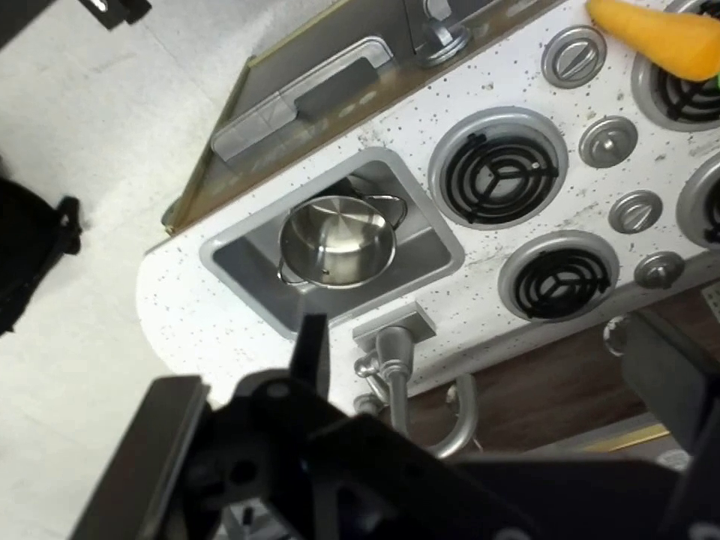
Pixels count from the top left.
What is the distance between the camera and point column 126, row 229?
Its depth is about 135.9 centimeters.
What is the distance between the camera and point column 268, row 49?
Its depth is about 103.6 centimeters.
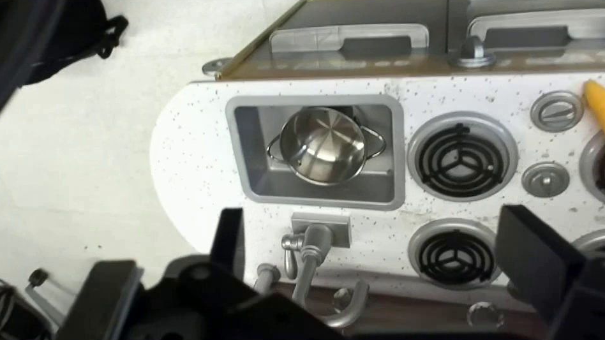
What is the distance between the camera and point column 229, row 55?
Its depth is about 132.2 centimeters.
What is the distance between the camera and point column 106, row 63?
Its depth is about 144.6 centimeters.
